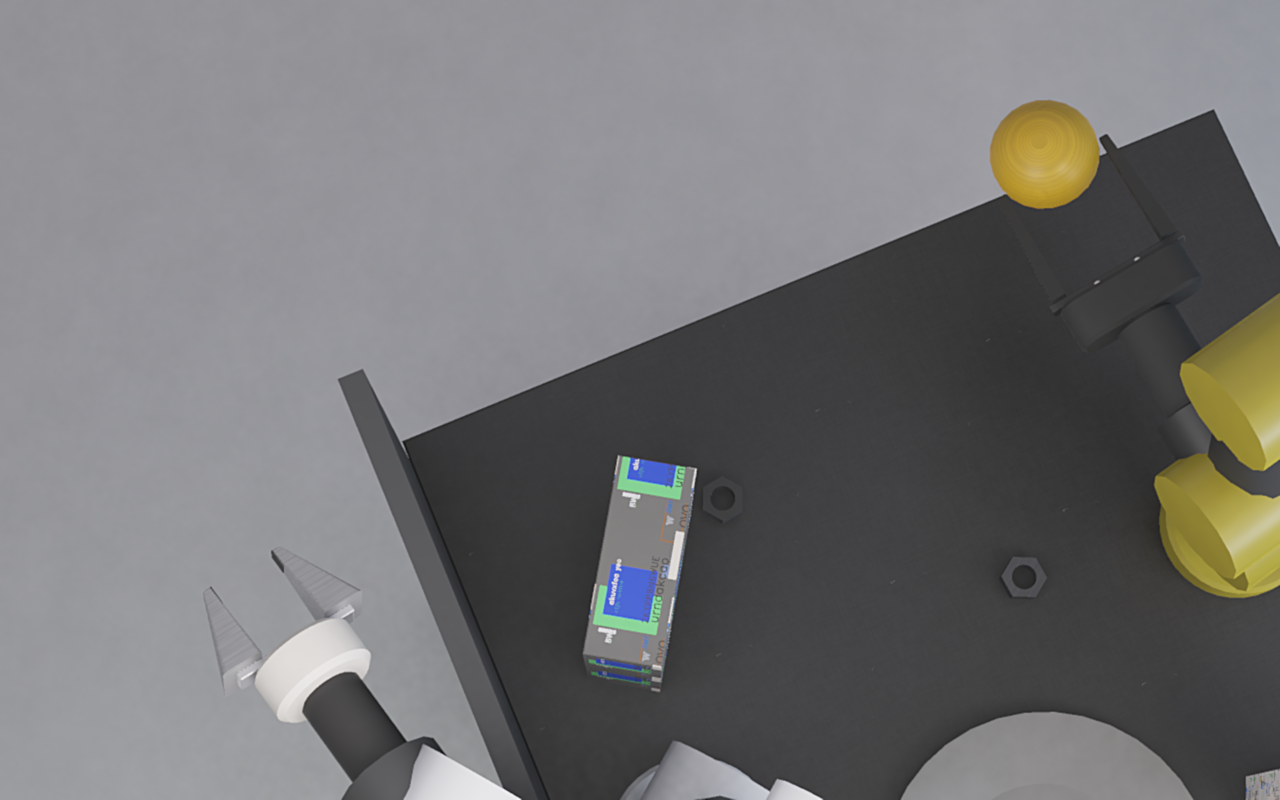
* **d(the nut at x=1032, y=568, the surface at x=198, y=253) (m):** 1.3
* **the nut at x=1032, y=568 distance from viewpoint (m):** 2.2
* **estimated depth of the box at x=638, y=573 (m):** 2.0
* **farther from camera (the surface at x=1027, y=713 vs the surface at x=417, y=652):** surface at x=417, y=652
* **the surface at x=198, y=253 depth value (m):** 3.1
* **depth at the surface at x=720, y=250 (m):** 3.1
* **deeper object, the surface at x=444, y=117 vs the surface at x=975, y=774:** surface at x=444, y=117
